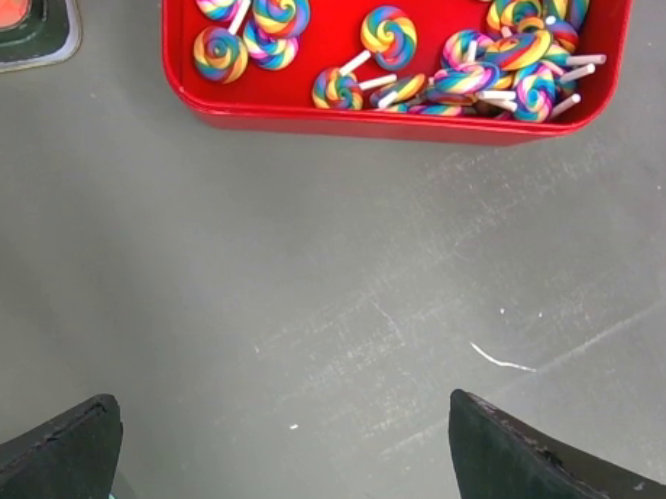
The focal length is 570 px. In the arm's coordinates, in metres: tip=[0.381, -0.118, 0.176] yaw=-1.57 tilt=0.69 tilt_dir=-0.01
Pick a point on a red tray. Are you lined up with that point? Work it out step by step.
Red tray: pixel (436, 7)
Where the gripper would land if lowered vertically: (282, 316)
Offset right in the picture ≈ 0.075 m
Offset up in the picture ≈ 0.150 m
Picture right, in the arm's axes = (cos(yaw), sin(yaw)) = (cos(-1.57), sin(-1.57)) = (0.001, -1.000)
Picture up, in the arm's axes = (-sin(yaw), cos(yaw)) = (1.000, 0.001)
Move = offset right × picture right + offset up × picture up = 0.075 × (0.001, -1.000) + 0.150 × (1.000, 0.001) = (0.150, -0.075) m
Goal = tip + move = (0.381, -0.118) + (0.150, -0.075) = (0.531, -0.193) m
Distance to move = √(0.150² + (-0.075)²) = 0.168 m
Lined up (within 0.02 m)? 0.168 ≥ 0.02, so no
